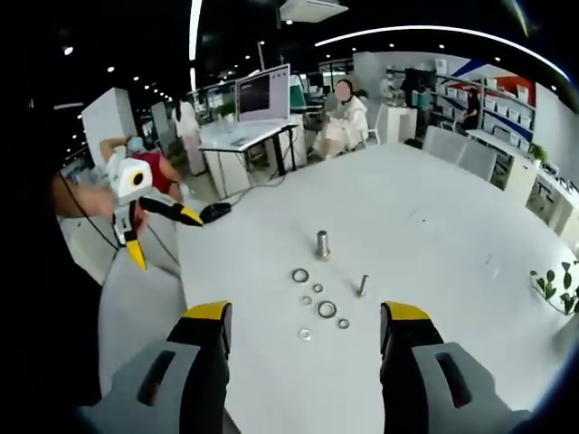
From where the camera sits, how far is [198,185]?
2854 millimetres

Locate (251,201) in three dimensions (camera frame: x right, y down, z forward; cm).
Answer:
(-14.4, -6.5, 61.0)

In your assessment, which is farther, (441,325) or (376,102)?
(376,102)

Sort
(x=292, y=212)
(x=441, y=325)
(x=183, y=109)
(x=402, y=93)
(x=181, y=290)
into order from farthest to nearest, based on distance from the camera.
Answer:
(x=402, y=93), (x=183, y=109), (x=292, y=212), (x=181, y=290), (x=441, y=325)

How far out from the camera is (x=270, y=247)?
441 millimetres

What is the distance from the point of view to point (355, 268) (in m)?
0.368

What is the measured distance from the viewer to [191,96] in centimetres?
330.6

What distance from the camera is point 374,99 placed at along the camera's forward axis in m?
3.227

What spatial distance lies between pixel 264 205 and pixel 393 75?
4343 mm

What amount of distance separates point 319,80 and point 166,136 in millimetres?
3789

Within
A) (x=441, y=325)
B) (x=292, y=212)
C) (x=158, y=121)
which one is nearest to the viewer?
(x=441, y=325)

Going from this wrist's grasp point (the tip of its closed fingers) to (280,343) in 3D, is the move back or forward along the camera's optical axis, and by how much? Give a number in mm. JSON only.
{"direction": "forward", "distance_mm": 142}

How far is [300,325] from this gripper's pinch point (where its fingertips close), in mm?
199

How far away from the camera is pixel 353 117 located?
1.918 meters

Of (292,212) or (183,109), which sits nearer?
(292,212)

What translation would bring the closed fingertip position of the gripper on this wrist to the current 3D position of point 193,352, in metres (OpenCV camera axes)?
(-0.046, -0.008, -0.069)

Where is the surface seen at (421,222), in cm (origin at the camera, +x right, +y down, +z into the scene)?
(33.5, 0.5, 44.0)

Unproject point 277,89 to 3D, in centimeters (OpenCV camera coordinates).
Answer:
(-7.6, -52.5, 63.0)

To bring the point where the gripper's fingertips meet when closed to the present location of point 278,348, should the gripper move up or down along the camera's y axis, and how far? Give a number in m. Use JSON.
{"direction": "down", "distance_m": 0.144}

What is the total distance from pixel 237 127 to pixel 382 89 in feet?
12.964

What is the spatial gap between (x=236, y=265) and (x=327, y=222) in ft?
0.801

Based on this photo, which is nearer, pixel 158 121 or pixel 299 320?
pixel 299 320

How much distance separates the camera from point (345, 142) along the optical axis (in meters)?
2.134

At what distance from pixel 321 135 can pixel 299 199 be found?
76.15 inches

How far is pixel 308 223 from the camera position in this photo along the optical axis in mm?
490

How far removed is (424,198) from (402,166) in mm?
242

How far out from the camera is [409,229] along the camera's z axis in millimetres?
428
